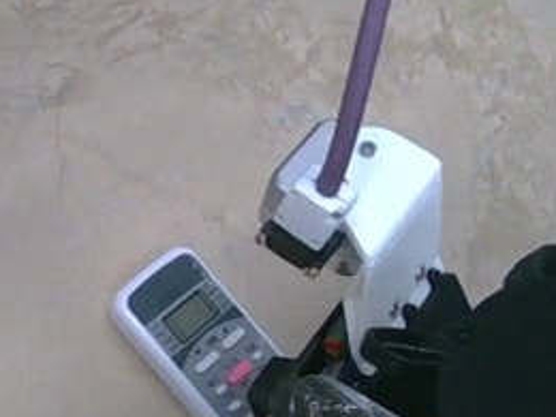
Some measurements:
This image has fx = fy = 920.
<question>Checking: how far is the spot at <505, 165> from my camera right now in cm? Number only.</question>
<answer>60.2</answer>
<question>Could you work out the distance between the spot at <112, 388> and the spot at <20, 221> in cm? Number only.</question>
<answer>9.3</answer>
<question>Quick check: how far is the spot at <400, 356> from the spot at <326, 244> in cm? Number only.</question>
<answer>4.7</answer>
<question>Which one is farther, camera-wise: the spot at <238, 219> or the spot at <400, 356>?</question>
<answer>spot at <238, 219></answer>
<question>Estimate the camera's range to the spot at <326, 244>. (Unit: cm) Number only.</question>
<answer>31.2</answer>
